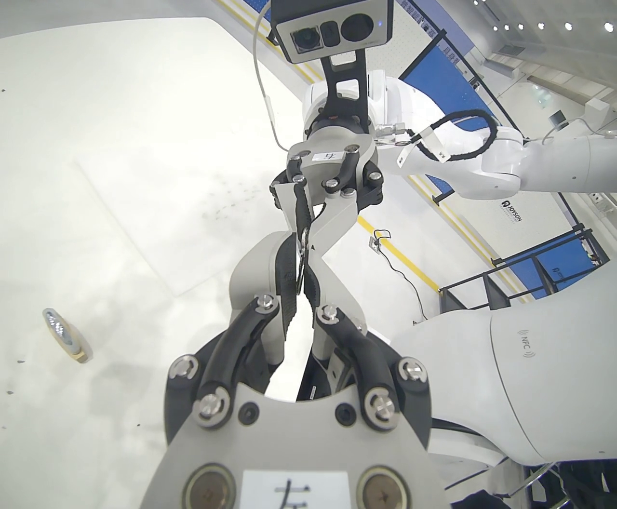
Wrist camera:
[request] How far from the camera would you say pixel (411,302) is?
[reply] Approximately 1826 mm.
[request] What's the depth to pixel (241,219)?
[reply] Approximately 351 mm.
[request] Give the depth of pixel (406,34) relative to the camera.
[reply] Approximately 2194 mm.
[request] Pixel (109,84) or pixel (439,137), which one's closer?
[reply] Pixel (439,137).
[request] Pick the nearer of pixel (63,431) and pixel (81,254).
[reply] Pixel (63,431).
